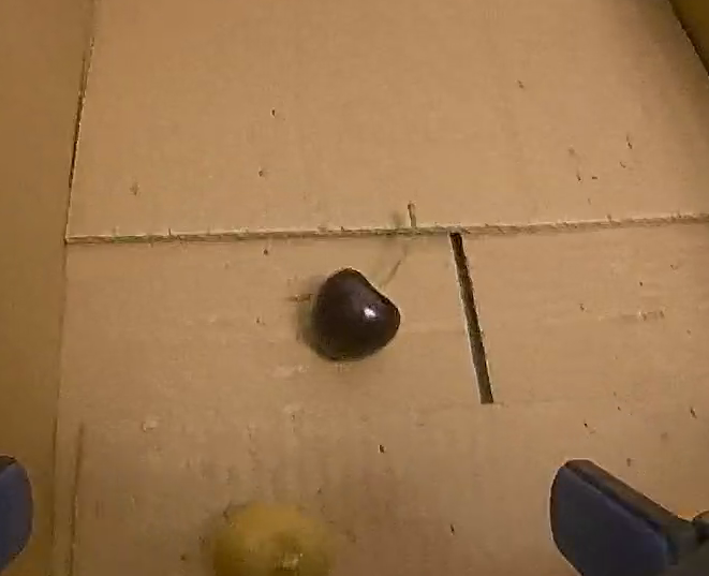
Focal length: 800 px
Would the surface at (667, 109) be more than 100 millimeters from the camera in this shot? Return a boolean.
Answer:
true
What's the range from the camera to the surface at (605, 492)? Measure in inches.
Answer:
4.5 inches, roughly.
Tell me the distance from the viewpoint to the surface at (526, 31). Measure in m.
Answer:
The depth is 0.318 meters.
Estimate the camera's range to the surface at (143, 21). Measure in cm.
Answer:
Maybe 30.3 centimeters.
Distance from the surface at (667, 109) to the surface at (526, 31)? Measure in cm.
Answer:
Estimated: 6.8 centimeters.
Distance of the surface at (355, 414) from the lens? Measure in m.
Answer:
The surface at (355, 414) sits about 0.237 meters away.
